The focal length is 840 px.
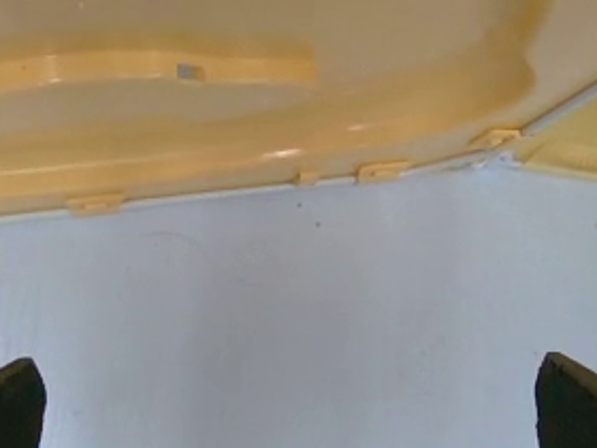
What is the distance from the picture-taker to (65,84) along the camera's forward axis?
8.59 inches

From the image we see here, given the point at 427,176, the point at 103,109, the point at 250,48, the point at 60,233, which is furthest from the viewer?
the point at 427,176

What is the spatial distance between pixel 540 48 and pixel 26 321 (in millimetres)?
223

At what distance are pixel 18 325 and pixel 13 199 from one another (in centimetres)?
5.4

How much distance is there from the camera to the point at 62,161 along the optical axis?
28.8cm

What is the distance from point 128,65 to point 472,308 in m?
0.233

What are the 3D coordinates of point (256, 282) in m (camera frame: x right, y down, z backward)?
(-0.018, 0.026, -0.365)

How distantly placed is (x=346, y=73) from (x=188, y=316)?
0.154m

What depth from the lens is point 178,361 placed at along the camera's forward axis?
350mm

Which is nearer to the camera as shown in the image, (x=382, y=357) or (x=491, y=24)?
(x=491, y=24)

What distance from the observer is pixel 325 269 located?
1.227ft

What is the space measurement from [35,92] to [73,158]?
6.6cm

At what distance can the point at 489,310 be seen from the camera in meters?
0.392

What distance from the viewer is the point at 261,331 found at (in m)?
0.362

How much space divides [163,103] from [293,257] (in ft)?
0.449

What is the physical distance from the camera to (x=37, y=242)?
0.345m

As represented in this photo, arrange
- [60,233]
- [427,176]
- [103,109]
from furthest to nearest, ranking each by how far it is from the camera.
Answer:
[427,176] > [60,233] > [103,109]

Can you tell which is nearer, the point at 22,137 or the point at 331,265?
the point at 22,137

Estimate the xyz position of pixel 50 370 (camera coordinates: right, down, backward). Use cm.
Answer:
(-10.1, 6.0, -33.7)

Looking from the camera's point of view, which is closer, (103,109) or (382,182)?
(103,109)

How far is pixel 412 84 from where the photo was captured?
0.838 ft

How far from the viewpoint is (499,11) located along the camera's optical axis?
21.1 centimetres

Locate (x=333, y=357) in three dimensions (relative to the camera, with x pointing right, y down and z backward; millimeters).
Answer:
(15, 59, -368)
